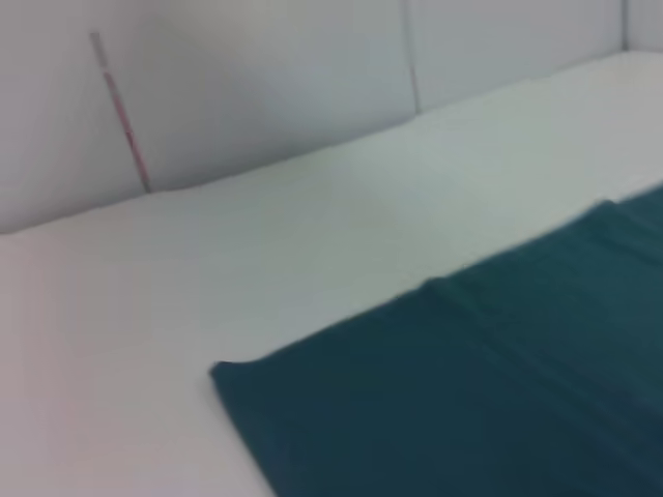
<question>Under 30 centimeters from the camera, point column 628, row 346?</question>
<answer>No</answer>
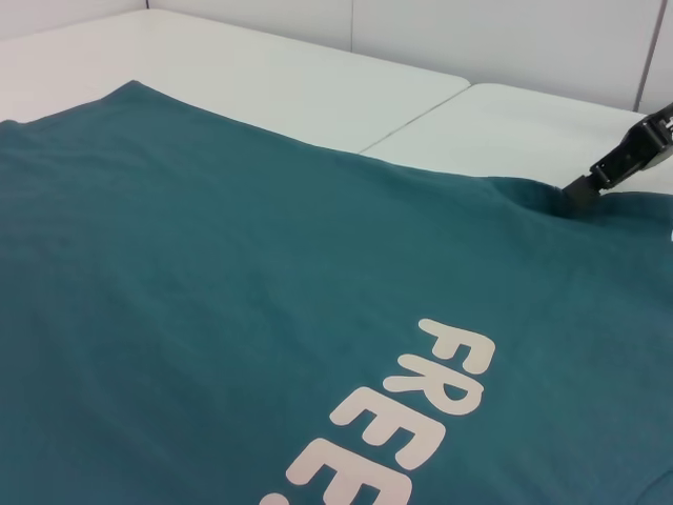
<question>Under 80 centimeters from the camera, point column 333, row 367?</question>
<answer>Yes</answer>
